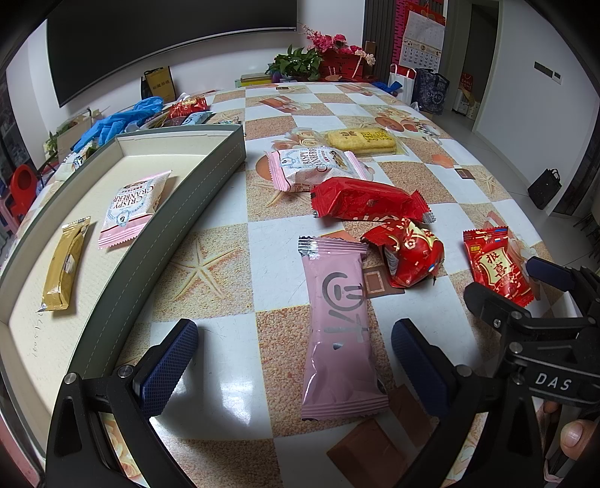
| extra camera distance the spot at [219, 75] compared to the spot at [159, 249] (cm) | 99.4 |
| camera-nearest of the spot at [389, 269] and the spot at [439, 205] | spot at [389, 269] |
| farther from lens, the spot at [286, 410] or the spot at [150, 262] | spot at [150, 262] |
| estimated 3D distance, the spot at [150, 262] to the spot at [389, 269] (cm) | 14.2 |
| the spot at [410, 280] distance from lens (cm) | 11.3 |
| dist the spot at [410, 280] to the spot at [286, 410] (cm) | 9.1 |
